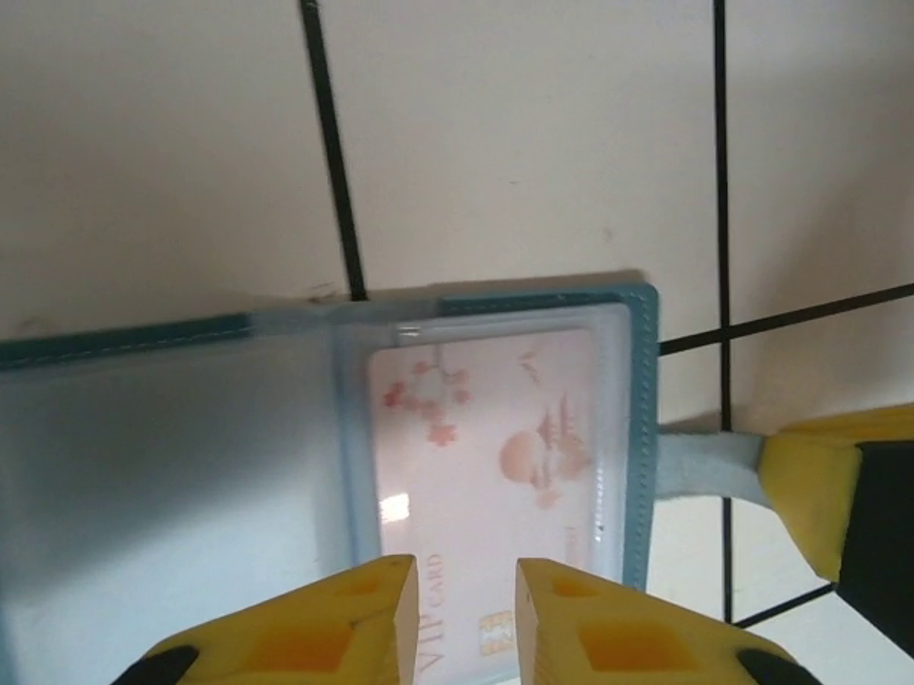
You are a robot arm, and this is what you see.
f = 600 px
gap fingertips the pink credit card seen at [482, 423] (inches): 2
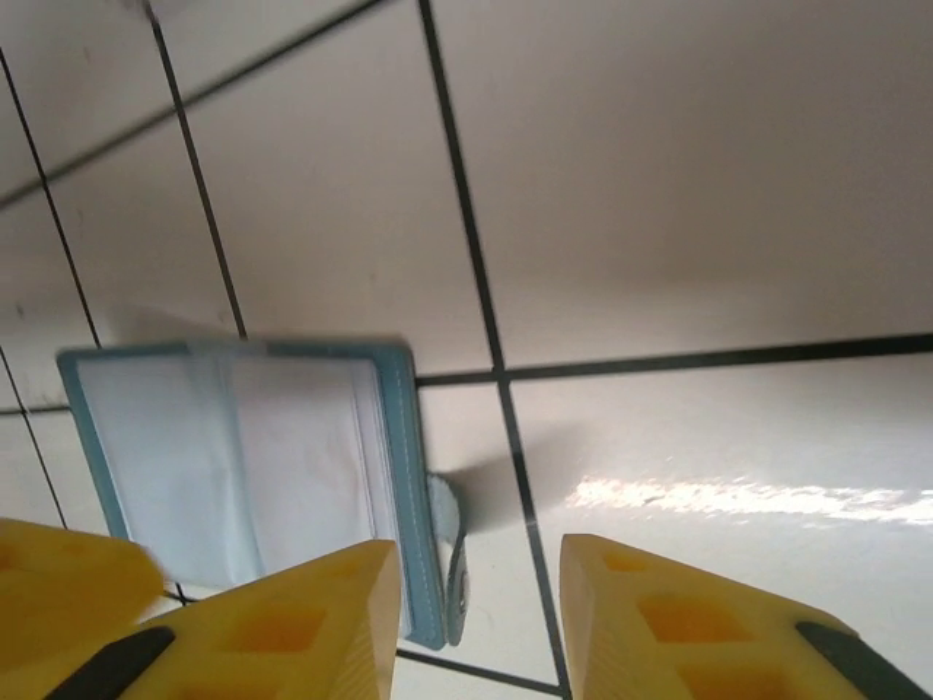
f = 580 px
gap fingertips the card holder seen at [248, 460] (inches): 5
